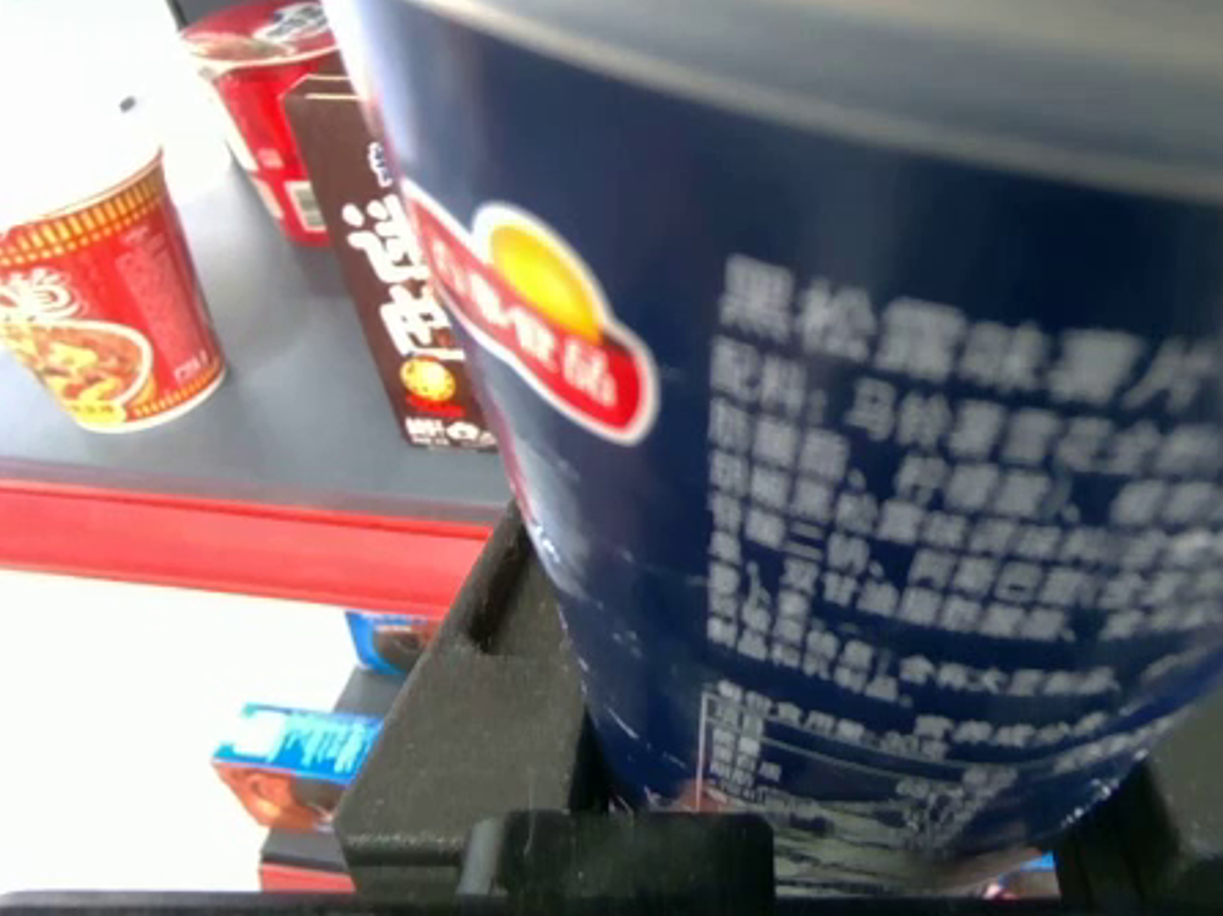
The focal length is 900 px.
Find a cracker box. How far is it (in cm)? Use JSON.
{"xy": [420, 363], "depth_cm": 33.5}
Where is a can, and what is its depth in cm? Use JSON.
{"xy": [950, 500], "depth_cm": 4.3}
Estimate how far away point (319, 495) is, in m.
0.35
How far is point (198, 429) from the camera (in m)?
0.38
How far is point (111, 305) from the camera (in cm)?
34.4
